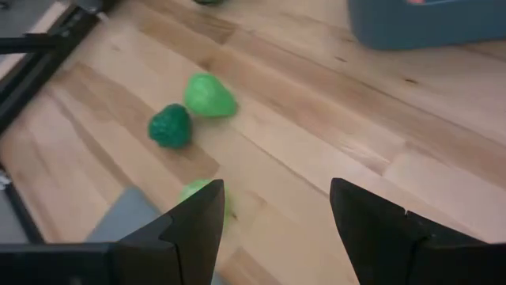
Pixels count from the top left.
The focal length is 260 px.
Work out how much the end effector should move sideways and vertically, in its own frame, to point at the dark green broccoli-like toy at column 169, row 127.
Shift 0.108 m left and 0.031 m down.
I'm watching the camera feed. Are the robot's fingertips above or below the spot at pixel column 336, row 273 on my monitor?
The robot's fingertips appear above the spot at pixel column 336, row 273 in the 2D image.
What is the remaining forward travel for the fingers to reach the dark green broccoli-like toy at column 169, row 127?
That'd be 0.188 m.
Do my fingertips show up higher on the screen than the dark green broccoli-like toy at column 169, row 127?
No.
